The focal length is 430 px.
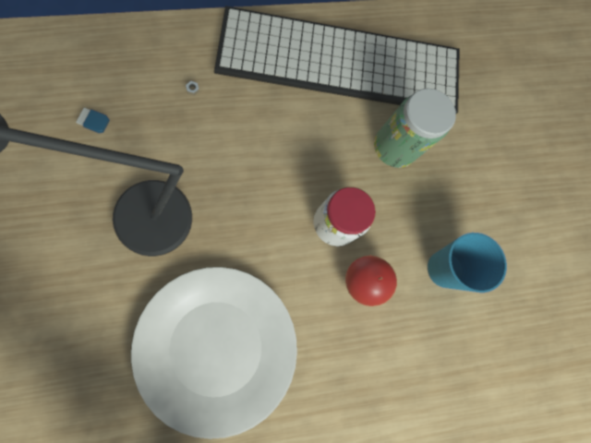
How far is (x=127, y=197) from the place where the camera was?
643 millimetres

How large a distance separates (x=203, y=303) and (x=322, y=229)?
0.696 ft

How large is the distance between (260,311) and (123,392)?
0.746 feet

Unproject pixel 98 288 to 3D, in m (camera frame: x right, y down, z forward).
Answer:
(-0.296, 0.100, 0.624)

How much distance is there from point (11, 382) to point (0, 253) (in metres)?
0.186

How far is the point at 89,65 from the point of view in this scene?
2.288ft

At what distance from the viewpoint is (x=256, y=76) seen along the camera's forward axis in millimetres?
730

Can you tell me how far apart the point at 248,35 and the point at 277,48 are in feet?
0.177

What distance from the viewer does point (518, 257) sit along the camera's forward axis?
0.752 m

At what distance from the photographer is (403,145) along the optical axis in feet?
2.195

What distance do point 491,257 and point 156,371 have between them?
1.705 ft

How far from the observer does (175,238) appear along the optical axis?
0.642 m

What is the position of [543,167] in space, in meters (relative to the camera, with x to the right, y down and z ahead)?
(0.439, -0.096, 0.800)

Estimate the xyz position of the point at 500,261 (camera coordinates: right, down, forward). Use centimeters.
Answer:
(29.6, 5.9, 65.0)

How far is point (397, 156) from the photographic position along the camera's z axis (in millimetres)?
704

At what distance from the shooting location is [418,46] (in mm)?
794

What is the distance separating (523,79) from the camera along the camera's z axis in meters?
0.836
